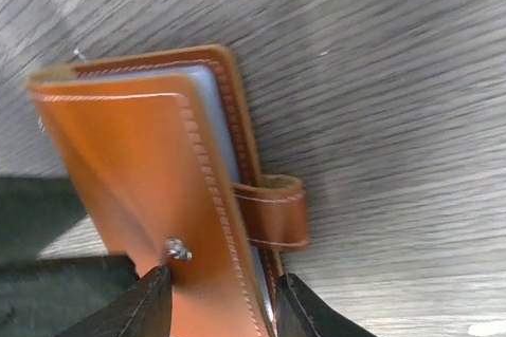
Right or left: which way to slide the gripper toward the card holder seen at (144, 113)? left
Say whether the snap-tab strap is left of the gripper. no
